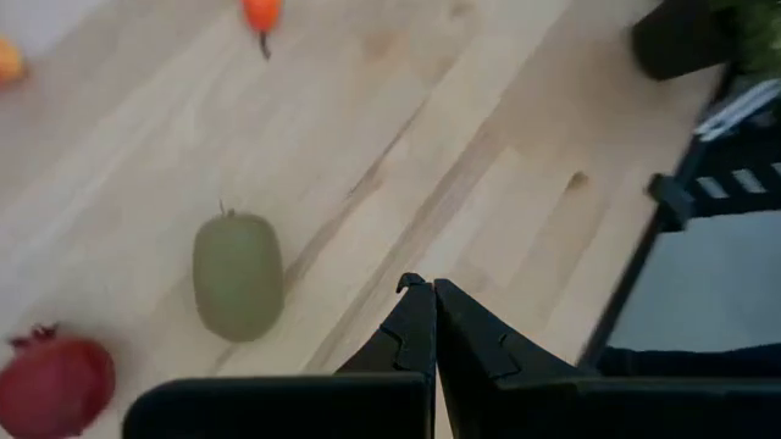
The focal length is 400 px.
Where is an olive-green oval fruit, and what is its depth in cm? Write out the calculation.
Location: (237, 256)
Edge pixels: (237, 215), (237, 340)
Apparent size = 340 - 215 = 125 px
Physical size ≈ 6.6 cm
Depth = focal length × physical size / apparent size = 400 × 6.6 / 125 = 21.1 cm
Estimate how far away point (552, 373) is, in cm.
5.8
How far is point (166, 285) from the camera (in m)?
0.226
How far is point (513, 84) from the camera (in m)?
0.325
